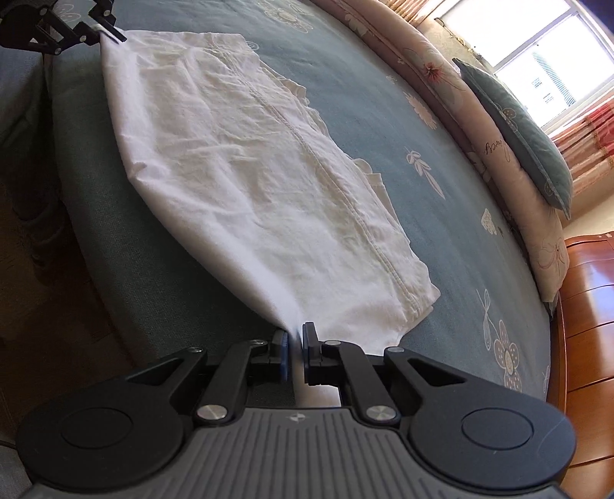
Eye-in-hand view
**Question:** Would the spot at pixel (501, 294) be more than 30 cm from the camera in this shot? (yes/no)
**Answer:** Yes.

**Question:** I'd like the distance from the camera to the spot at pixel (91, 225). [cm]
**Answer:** 16.9

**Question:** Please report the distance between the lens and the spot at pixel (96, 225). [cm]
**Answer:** 17.1

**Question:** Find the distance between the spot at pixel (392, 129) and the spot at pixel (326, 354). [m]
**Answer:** 0.542

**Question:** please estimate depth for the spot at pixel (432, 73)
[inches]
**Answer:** 28.5

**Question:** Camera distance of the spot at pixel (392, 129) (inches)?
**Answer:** 20.2

